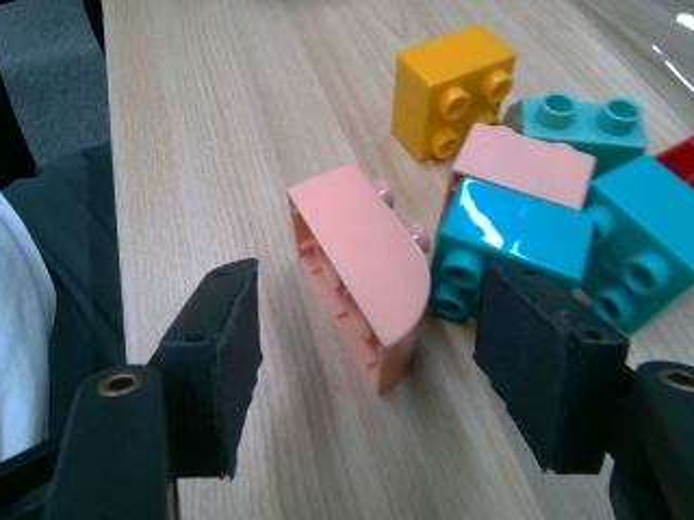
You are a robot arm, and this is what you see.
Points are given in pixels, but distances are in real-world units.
The segment joining point (311, 449) and point (441, 176) has a length of 3.8in.
Looking at point (458, 89) and point (482, 174), what sits nearer the lens is point (482, 174).
Relative to the camera, point (118, 354) sits at a depth of 8.0in.
The depth of point (217, 237) is 5.8in.
The estimated depth of point (441, 176) from the camera is 6.3in.
The camera sees point (29, 172) at a depth of 16.5in.
